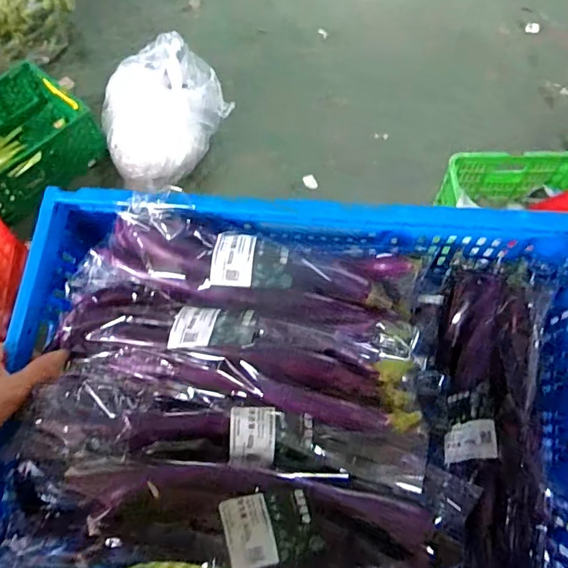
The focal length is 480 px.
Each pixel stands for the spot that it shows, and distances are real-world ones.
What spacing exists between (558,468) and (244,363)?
377 mm

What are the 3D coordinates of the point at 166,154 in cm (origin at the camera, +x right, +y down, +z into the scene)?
(-43.4, -48.0, 178.2)

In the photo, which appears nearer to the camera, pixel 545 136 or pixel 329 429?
pixel 329 429

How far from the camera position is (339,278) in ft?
1.590

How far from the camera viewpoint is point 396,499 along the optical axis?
420 millimetres

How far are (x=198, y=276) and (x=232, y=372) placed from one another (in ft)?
0.365

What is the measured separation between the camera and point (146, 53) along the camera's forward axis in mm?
1819

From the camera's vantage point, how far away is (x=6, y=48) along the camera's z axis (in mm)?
2106

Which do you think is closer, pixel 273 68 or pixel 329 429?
pixel 329 429

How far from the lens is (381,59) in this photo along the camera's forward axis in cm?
237.4

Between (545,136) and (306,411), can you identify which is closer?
(306,411)

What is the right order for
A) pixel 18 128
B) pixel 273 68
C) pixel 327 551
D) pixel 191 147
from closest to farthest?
1. pixel 327 551
2. pixel 191 147
3. pixel 18 128
4. pixel 273 68

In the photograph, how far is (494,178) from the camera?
65.45 inches

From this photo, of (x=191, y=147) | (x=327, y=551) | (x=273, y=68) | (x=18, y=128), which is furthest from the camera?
(x=273, y=68)

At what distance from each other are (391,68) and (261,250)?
2.196 meters

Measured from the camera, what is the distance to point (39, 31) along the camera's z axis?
216.0 centimetres

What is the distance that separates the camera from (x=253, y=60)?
2.365m

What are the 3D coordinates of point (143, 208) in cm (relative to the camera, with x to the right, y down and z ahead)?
(-15.0, -8.1, 51.7)

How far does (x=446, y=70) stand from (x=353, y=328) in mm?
2285

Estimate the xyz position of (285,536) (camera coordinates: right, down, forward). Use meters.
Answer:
(0.001, 0.217, 0.416)

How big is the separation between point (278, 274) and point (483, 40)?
8.249 ft

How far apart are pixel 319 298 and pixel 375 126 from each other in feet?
6.083

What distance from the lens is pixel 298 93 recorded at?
2.258 meters
